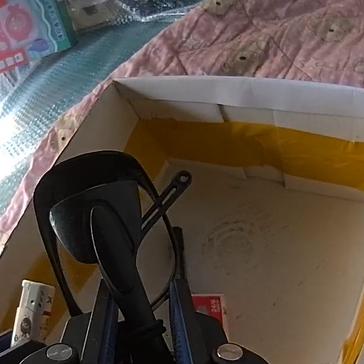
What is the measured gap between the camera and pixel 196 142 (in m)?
0.291

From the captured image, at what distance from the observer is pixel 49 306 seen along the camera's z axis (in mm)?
145

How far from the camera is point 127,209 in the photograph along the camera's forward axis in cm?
12.2

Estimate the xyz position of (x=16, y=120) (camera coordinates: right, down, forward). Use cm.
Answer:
(-32.8, -12.9, 59.3)

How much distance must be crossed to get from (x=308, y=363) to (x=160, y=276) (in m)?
0.146

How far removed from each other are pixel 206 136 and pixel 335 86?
0.126 meters

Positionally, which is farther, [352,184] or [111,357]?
[352,184]

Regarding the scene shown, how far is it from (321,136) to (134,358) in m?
0.183

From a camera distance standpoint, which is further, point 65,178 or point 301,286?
point 301,286

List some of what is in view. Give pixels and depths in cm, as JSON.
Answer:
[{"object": "open cardboard box", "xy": [256, 93], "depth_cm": 20.9}]

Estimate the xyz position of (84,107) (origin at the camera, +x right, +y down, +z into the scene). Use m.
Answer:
(-0.128, -0.100, 0.416)

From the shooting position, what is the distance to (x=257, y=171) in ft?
0.945

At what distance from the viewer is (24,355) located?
0.395ft

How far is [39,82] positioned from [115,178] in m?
0.628

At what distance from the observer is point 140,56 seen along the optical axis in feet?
1.390

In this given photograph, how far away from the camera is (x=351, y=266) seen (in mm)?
226

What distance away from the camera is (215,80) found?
217 millimetres

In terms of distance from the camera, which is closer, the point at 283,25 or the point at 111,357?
the point at 111,357
